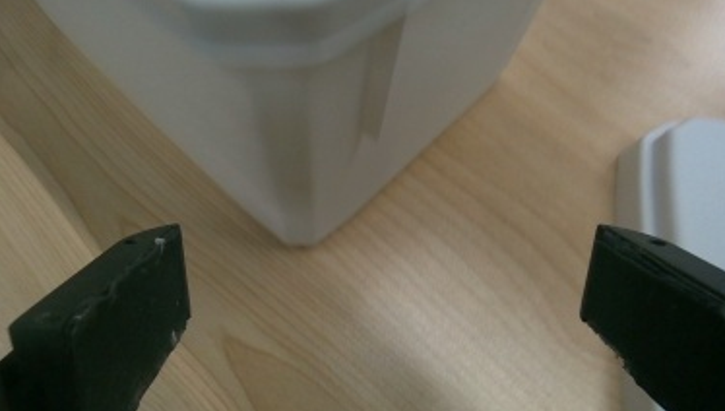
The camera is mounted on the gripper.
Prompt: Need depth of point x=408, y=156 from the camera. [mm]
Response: It's 194 millimeters away.

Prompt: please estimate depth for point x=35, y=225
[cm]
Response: Estimated at 17.9 centimeters.

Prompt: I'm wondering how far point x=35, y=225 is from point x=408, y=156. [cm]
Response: About 16.8 centimeters.

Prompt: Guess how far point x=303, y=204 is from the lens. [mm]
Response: Looks like 148 millimeters.

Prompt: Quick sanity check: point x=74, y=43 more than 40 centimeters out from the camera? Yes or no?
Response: No.

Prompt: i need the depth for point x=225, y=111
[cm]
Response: Its depth is about 12.1 centimeters.

